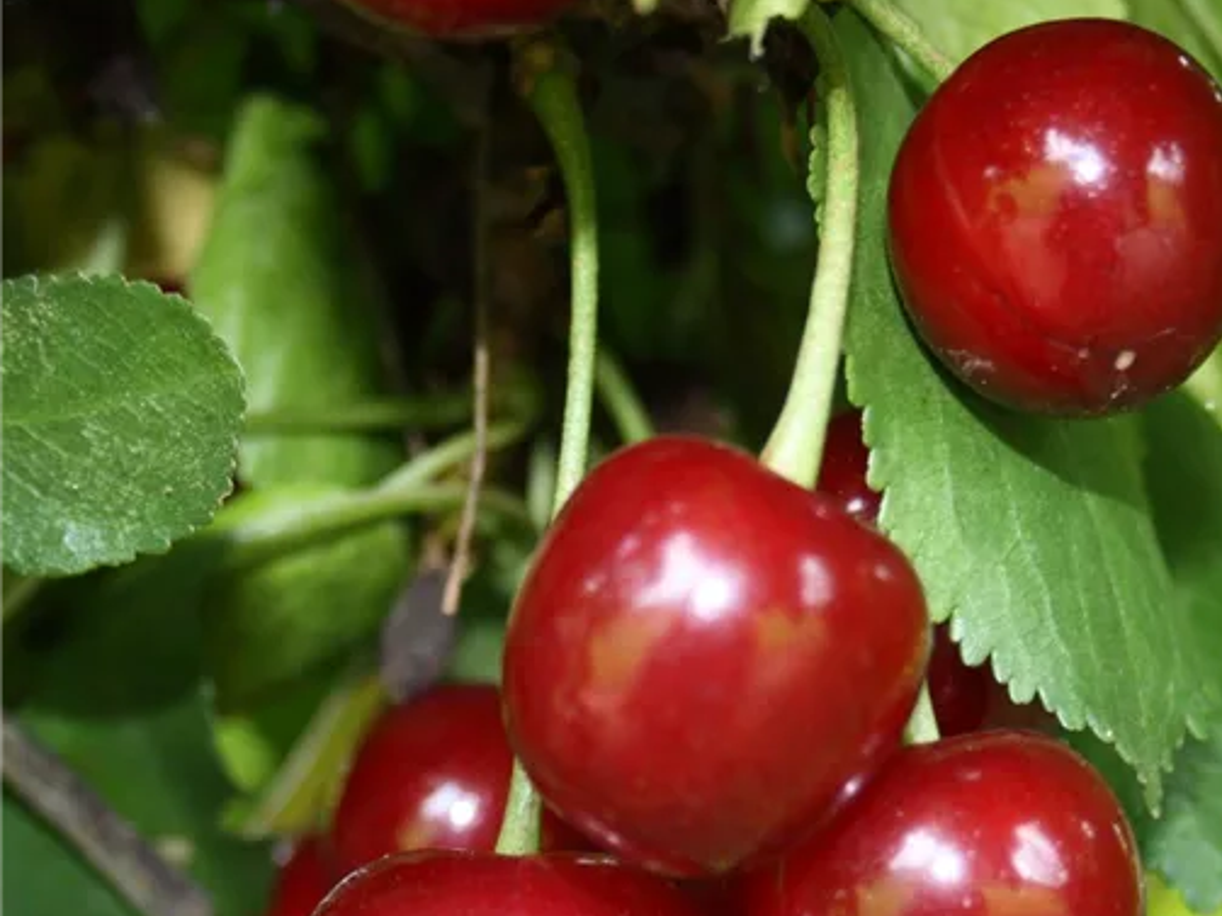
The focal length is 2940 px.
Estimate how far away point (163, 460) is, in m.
0.144
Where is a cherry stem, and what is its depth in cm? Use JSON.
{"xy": [576, 360], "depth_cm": 14.8}
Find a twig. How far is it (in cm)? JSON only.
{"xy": [479, 382], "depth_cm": 17.1}
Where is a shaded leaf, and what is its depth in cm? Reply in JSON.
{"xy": [1014, 504], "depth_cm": 15.2}
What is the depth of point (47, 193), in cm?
19.3
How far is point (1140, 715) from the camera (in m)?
0.154
